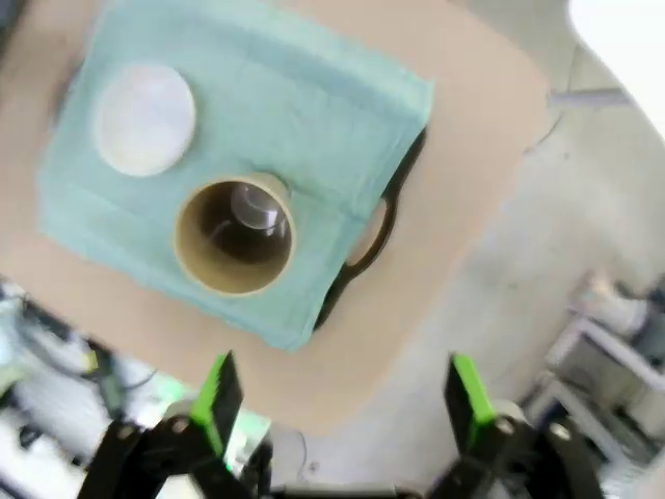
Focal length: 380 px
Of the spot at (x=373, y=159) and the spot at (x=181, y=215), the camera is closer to the spot at (x=181, y=215).
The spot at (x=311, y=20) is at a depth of thirty-five centimetres.
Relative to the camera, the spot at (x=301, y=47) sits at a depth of thirty-four centimetres.
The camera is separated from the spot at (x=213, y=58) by thirty-five centimetres.
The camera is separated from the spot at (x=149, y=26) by thirty-two centimetres.
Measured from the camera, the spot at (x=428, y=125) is forty centimetres away.
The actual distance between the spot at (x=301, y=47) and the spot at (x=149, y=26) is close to eighteen centimetres.
